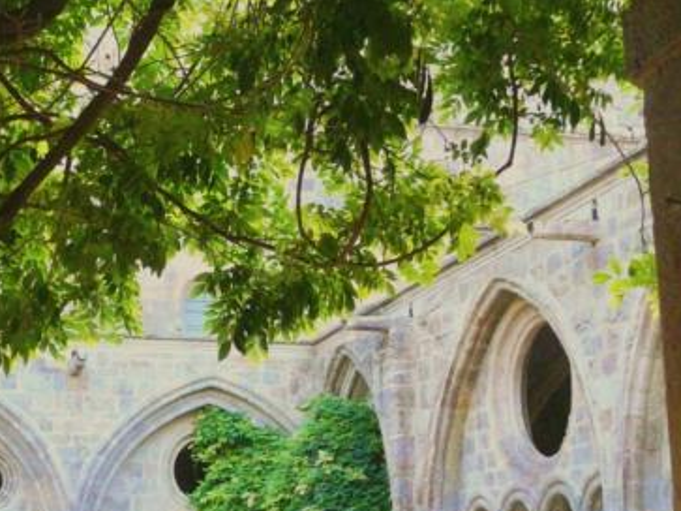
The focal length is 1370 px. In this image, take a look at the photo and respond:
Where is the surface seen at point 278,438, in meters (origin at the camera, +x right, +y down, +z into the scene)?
(-0.81, 2.41, 17.97)

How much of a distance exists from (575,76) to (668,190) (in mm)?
2157

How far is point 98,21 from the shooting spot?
5.38 metres

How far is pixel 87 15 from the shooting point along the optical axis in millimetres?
5071

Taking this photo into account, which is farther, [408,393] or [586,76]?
[408,393]

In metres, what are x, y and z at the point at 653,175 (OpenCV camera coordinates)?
(0.53, -0.13, 2.43)

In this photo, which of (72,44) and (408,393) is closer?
(72,44)

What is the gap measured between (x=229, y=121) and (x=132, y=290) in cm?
107

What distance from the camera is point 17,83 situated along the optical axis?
4584 millimetres

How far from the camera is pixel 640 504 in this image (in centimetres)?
1202

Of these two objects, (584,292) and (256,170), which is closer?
(256,170)

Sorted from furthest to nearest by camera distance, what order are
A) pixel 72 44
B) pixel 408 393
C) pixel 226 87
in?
pixel 408 393 > pixel 72 44 > pixel 226 87

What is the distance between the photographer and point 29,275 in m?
4.76

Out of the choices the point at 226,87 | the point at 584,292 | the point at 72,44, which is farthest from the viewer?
the point at 584,292

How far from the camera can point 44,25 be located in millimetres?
3238

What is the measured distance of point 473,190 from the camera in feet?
16.6

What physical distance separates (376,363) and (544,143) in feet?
40.1

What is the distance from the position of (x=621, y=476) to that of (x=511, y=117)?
27.6 feet

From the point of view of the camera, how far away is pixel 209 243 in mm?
4796

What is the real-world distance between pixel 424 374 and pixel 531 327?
5.43ft

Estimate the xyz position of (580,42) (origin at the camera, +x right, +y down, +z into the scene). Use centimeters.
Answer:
(73, -65, 440)

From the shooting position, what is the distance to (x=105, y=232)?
4245 mm

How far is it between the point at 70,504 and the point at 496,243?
6988 millimetres
